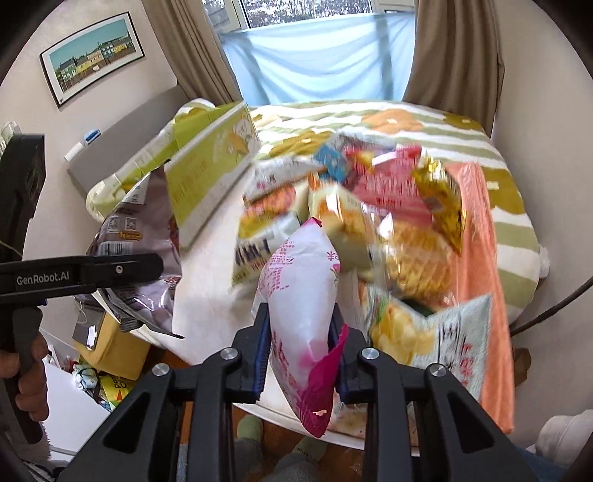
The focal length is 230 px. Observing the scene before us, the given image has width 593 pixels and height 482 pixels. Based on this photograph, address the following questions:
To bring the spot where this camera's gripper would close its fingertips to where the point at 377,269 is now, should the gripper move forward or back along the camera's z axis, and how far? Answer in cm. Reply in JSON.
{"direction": "forward", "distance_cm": 5.9}

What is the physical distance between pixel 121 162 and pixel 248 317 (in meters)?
1.402

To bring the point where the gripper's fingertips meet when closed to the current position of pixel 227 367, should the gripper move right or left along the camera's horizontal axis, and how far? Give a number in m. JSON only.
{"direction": "left", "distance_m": 0.026}

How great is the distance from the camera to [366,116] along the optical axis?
88.0cm

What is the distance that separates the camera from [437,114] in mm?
822

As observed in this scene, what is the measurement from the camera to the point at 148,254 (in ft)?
0.417

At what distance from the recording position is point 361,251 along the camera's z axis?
0.198 meters

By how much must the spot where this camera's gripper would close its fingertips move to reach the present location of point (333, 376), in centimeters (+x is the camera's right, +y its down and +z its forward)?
(1.3, 1.1, -5.0)

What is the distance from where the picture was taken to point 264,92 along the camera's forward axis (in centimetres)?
138.2

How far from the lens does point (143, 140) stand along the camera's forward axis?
1081mm

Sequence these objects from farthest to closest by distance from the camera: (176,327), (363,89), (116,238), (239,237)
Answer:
(363,89)
(176,327)
(239,237)
(116,238)

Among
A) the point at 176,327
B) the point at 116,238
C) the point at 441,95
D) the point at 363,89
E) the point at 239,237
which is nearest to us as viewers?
the point at 116,238

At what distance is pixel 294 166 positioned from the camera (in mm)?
275

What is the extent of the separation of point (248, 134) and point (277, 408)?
1.463 feet

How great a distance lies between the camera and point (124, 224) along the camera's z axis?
11.3cm

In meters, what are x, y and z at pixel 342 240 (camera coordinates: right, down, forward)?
(0.038, -0.011, 0.192)

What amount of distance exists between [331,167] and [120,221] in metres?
0.270

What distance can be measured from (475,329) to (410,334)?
0.175 ft

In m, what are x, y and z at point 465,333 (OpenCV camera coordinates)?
(0.114, 0.054, 0.116)

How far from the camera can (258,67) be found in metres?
1.213

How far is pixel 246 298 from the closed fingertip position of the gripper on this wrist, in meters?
0.139

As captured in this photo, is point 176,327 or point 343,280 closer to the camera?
point 343,280

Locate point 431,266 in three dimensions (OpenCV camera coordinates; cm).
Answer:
(12.7, 1.3, 18.9)

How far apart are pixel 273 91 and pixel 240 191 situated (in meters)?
1.450

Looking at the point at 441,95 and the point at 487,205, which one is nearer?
the point at 487,205

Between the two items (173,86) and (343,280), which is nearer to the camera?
(343,280)

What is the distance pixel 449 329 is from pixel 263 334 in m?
0.115
